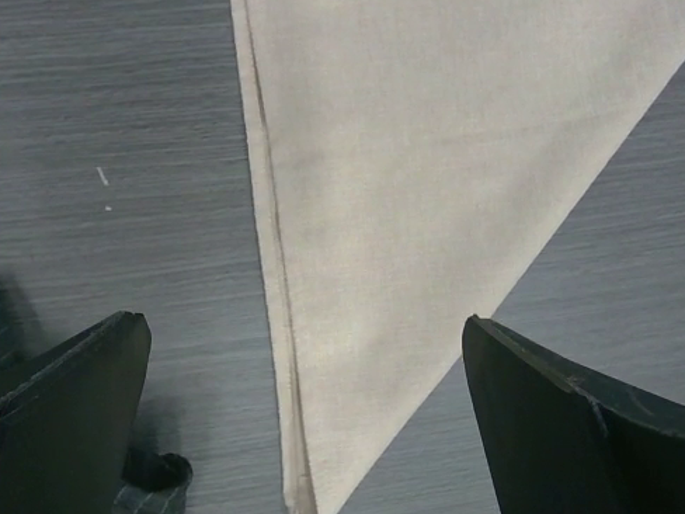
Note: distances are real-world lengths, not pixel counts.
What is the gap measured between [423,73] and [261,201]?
0.388 feet

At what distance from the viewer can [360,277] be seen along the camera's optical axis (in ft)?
1.079

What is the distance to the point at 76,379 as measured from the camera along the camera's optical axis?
0.331ft

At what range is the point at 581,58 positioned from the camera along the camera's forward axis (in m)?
0.334

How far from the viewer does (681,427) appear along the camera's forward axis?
0.073m

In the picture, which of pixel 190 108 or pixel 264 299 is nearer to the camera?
pixel 190 108

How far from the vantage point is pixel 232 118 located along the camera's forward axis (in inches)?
12.03

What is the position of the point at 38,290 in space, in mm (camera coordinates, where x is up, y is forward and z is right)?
(-19, 300, -170)

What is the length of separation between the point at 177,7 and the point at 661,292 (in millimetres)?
346

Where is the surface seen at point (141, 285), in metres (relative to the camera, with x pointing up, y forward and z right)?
(-0.016, 0.309, -0.115)

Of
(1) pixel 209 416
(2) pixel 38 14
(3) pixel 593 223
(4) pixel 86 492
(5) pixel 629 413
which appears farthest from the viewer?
(3) pixel 593 223

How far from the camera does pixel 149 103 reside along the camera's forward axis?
0.973 ft

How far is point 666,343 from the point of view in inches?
14.73

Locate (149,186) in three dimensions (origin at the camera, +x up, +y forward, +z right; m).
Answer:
(0.039, 0.303, -0.108)

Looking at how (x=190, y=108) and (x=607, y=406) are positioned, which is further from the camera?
(x=190, y=108)

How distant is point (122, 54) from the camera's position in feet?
0.954

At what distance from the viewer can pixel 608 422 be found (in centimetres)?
8.0

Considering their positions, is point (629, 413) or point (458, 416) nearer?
point (629, 413)

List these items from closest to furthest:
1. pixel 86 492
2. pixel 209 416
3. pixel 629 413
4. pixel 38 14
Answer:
pixel 629 413, pixel 86 492, pixel 38 14, pixel 209 416

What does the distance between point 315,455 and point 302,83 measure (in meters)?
0.223

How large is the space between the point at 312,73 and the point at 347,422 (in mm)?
209

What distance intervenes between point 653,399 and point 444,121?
25.7 centimetres

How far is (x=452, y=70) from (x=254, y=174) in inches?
5.08
